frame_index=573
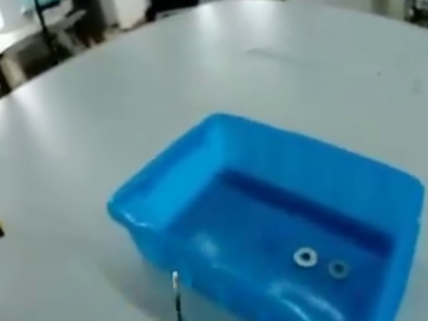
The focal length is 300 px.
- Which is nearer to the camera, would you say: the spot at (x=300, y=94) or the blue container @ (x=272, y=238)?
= blue container @ (x=272, y=238)
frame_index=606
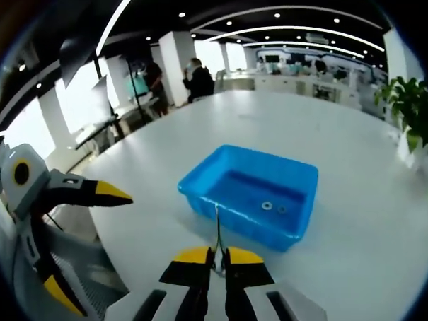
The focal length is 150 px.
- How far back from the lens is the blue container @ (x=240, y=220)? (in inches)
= 6.2
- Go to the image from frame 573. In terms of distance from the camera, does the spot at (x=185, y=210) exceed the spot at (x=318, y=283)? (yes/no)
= Yes.
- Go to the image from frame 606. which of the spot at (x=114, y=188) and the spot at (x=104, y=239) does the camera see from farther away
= spot at (x=104, y=239)
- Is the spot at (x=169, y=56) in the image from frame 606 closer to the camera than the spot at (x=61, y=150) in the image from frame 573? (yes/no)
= No.
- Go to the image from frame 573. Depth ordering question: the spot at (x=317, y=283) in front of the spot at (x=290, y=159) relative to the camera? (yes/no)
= Yes.
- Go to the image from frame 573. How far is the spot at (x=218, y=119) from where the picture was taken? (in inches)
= 9.5
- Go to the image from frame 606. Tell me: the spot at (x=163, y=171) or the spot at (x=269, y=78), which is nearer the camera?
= spot at (x=163, y=171)
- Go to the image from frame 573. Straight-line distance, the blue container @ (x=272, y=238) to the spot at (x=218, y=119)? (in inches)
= 4.0
